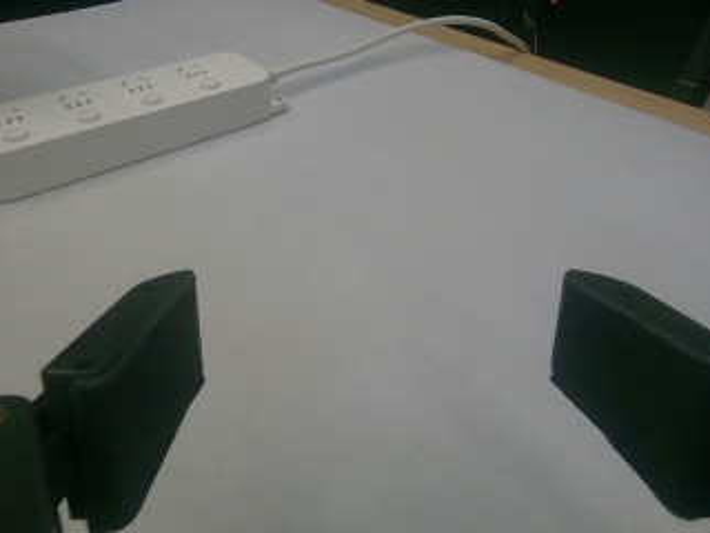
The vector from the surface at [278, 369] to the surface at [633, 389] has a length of 147 millimeters.
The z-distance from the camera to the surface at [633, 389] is 82 millimeters.
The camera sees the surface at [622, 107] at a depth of 410 millimeters.
